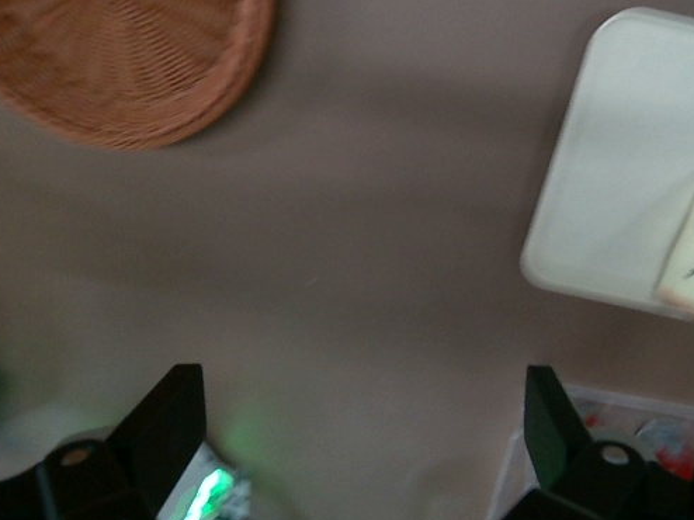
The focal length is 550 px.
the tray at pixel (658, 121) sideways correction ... Right by 233 millimeters
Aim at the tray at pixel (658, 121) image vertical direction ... Up
